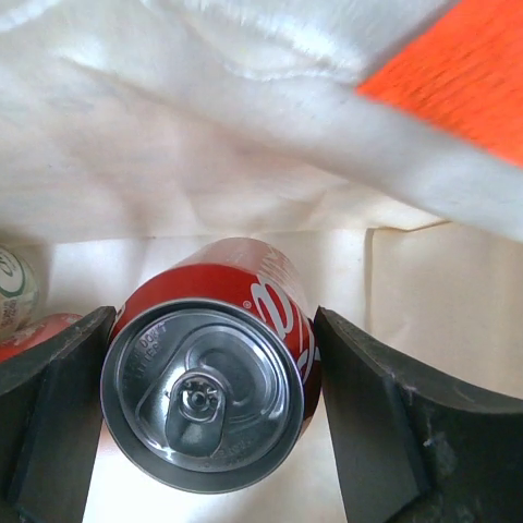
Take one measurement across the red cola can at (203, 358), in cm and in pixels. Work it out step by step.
Real span ≈ 6.2 cm
Edge pixels: (177, 265), (241, 487)
Span in the image = √((241 − 177)² + (487 − 265)²) = 231 px
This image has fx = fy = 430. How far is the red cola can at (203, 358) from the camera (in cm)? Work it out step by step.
Distance = focal length × real span ÷ span in the image = 430 × 6.2 ÷ 231 = 11.5 cm
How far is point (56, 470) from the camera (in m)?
0.097
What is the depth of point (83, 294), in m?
0.285
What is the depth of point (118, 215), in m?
0.226
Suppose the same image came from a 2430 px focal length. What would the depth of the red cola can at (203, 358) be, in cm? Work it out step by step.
Distance = focal length × real span ÷ span in the image = 2430 × 6.2 ÷ 231 = 65.2 cm
